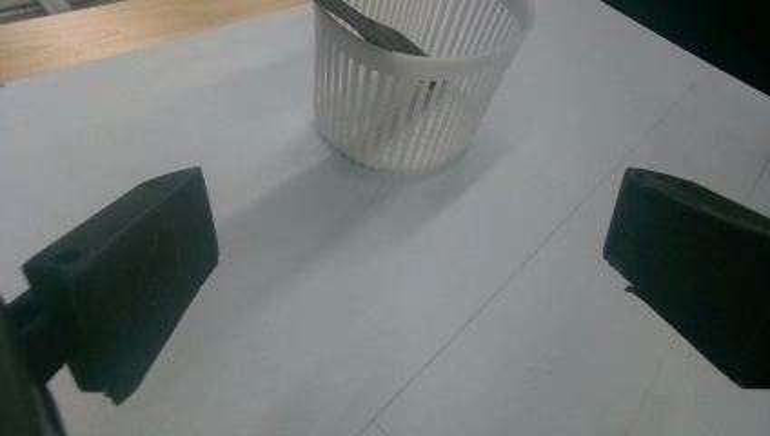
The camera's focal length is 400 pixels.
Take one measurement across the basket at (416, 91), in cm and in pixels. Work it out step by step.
Physical size ≈ 11.1 cm
Edges: (315, 86), (498, 86)
Apparent size = 498 − 315 = 183 px
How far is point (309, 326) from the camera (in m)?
0.200
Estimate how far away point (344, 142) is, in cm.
25.5
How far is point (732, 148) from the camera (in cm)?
37.0
